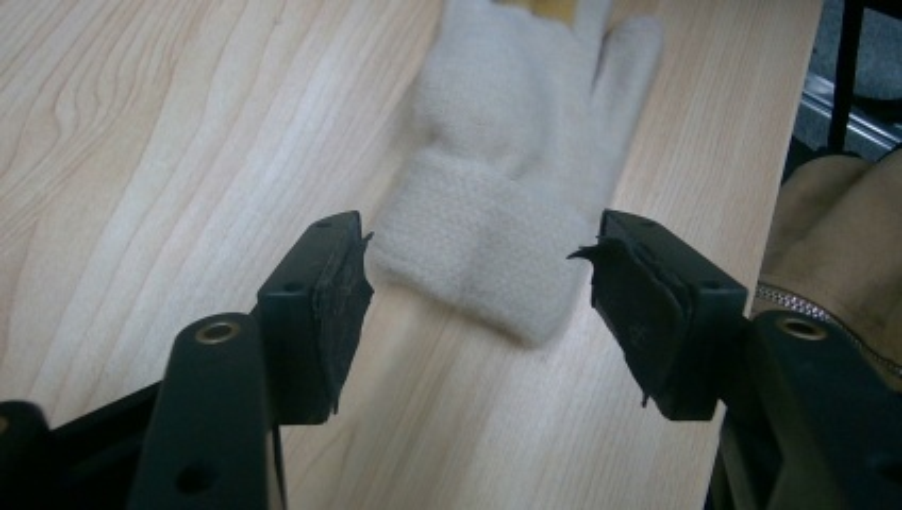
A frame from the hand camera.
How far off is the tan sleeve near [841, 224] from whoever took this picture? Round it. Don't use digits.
Twenty-two centimetres.

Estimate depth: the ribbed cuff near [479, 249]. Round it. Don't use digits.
Sixteen centimetres.

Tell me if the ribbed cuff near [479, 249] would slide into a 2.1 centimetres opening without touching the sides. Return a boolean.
False

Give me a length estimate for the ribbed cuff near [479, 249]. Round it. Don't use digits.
Eight centimetres.

